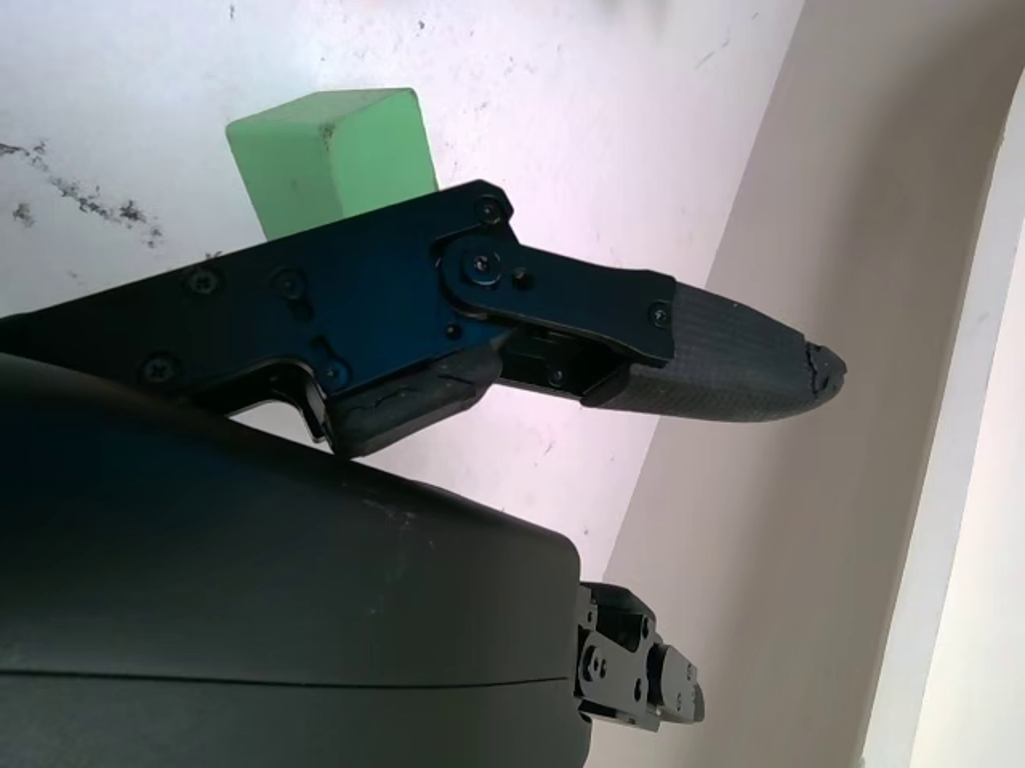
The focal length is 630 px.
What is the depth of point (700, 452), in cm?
72.1
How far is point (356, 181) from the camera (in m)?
0.207
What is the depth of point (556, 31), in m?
0.373
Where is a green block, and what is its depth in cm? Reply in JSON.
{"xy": [322, 159], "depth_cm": 19.7}
